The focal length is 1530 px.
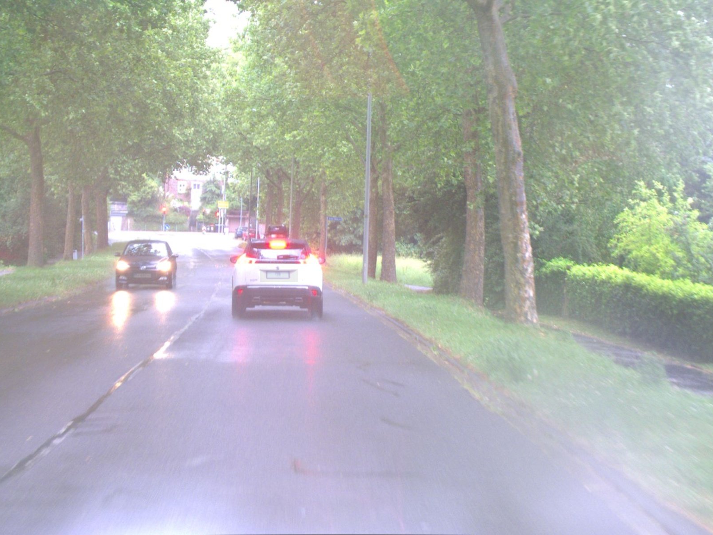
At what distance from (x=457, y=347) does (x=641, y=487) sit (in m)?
11.4

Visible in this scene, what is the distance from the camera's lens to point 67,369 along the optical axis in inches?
664

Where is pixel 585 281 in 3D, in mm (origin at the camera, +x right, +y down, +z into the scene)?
(8169, 508, 54548)

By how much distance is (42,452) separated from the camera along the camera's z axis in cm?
1055

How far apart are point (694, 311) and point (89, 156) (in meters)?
36.5

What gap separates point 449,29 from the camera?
98.5ft

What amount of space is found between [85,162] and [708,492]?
6729 cm

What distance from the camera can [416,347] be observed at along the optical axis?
20.8 m

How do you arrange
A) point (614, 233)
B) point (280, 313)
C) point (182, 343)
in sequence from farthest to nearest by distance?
point (614, 233)
point (280, 313)
point (182, 343)

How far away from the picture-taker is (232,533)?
311 inches

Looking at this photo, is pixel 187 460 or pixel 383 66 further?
pixel 383 66

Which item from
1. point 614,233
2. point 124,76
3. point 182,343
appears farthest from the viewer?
point 614,233

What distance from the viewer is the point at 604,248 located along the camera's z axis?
62381 mm

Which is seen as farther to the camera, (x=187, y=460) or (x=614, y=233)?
(x=614, y=233)

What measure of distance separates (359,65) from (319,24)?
3.73 meters

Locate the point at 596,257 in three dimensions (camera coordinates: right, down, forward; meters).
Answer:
(9.71, -0.38, 62.03)

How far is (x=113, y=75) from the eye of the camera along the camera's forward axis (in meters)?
43.6

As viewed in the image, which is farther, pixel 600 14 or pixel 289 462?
pixel 600 14

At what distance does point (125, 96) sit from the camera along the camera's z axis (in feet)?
159

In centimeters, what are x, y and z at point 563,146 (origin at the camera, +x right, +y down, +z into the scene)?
(503, -292, 3717)

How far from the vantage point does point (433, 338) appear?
23052mm

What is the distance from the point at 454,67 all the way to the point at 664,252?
17.5 m

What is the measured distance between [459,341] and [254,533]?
13553 millimetres
